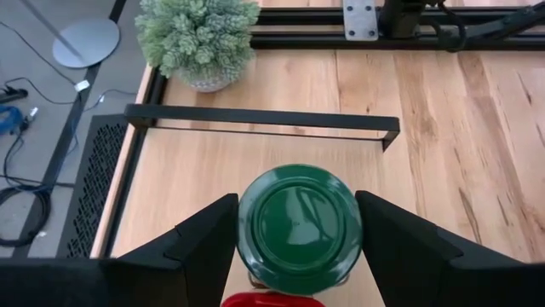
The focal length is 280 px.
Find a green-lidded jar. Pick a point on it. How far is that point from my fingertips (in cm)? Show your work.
Where the fingertips would meet: pixel (300, 204), depth ≈ 11.0 cm
Green-lidded jar: pixel (300, 220), depth ≈ 9.2 cm
Ahead = object depth − fingertip depth = 9.2 − 11.0 = -1.8 cm
Right of the fingertips ≈ -0.2 cm
Down from the fingertips ≈ 0.2 cm
Distance = √(ahead² + right² + down²) = √((-1.8)² + (-0.2)² + 0.2²) = 1.8 cm
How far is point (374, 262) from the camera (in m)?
0.088
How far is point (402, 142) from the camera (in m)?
0.379
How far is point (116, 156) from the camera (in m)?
0.701
